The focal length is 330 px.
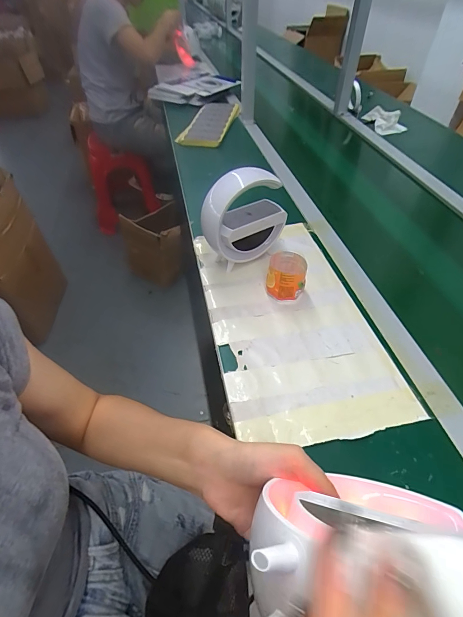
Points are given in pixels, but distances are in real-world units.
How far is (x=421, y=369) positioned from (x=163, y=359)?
45.73 inches

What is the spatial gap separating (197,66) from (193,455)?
1.829 metres

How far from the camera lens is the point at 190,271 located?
145.2 cm

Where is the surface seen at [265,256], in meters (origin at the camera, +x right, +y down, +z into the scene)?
(0.065, -0.098, 0.622)

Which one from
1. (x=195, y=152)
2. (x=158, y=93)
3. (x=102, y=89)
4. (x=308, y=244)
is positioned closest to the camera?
(x=308, y=244)

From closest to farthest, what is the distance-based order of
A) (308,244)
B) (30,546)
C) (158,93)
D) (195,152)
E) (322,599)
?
(322,599)
(30,546)
(308,244)
(195,152)
(158,93)

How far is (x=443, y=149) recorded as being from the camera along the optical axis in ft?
3.536

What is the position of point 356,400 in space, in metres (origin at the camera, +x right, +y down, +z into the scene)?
(0.161, 0.118, 0.425)

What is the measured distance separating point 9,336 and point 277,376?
311mm

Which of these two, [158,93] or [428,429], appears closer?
[428,429]

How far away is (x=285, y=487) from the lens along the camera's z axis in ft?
0.819

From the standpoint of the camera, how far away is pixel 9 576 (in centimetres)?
21.9

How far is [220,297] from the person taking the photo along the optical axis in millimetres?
567

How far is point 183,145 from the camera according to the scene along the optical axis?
1.025 metres

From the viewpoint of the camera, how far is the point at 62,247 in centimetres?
200.2

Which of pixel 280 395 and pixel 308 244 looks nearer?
pixel 280 395

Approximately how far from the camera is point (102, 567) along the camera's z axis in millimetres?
379

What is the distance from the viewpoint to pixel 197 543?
17.04 inches

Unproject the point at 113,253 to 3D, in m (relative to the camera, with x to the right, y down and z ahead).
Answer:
(-0.648, -0.300, 1.814)

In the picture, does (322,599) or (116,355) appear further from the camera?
(116,355)

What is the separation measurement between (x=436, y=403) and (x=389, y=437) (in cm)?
8.6

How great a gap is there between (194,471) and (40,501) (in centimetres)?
11.7

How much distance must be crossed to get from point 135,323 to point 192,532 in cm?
119.0
